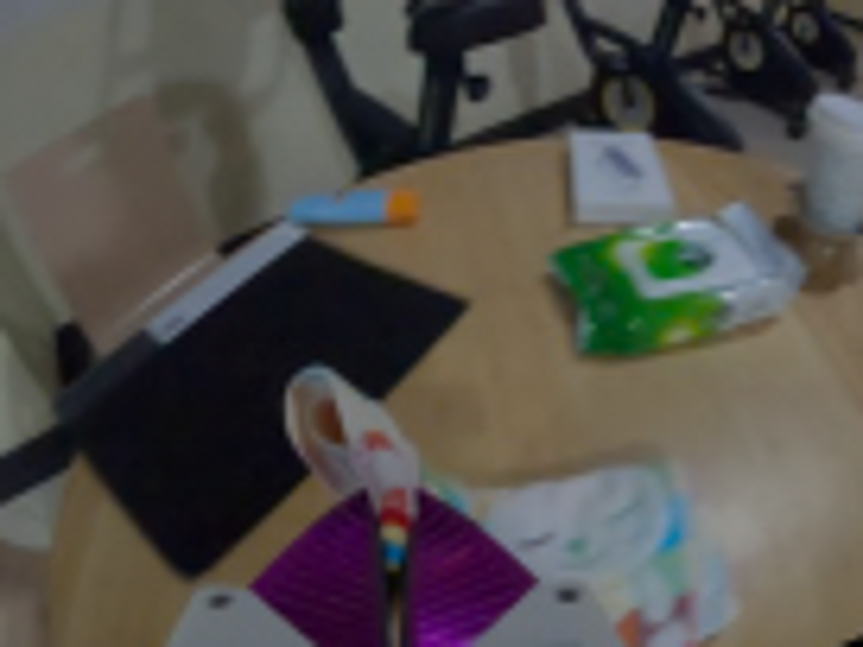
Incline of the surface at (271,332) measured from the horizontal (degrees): 4 degrees
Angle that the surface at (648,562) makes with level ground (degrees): 4 degrees
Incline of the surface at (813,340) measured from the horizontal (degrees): 0 degrees
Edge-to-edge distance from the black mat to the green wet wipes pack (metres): 0.08 meters
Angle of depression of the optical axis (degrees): 43 degrees
